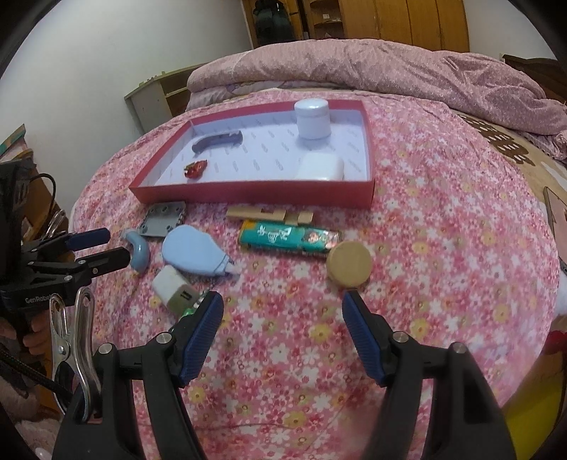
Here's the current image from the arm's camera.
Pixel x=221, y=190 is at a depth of 19.0 cm.
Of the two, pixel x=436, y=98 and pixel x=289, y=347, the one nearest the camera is pixel x=289, y=347.
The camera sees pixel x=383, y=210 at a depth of 17.0 cm.
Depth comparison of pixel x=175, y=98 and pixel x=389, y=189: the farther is pixel x=175, y=98.
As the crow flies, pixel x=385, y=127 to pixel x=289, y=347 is 28.0 cm.
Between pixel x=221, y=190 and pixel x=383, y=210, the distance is 14.4 cm.
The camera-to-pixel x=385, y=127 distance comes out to 24.2 cm.
